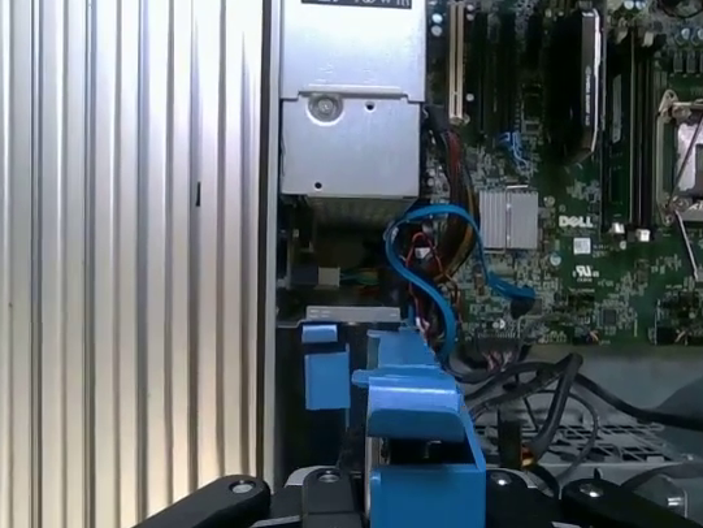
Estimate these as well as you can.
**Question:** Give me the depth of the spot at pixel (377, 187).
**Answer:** Close to 23.5 centimetres.

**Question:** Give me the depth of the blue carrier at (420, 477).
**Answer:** Close to 9.6 centimetres.

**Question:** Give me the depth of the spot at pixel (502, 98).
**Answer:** Close to 38.3 centimetres.

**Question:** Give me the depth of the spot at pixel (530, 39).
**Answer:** Close to 38.6 centimetres.

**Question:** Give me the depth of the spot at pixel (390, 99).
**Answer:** Close to 23.6 centimetres.

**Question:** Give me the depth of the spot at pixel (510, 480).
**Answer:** Close to 10.7 centimetres.

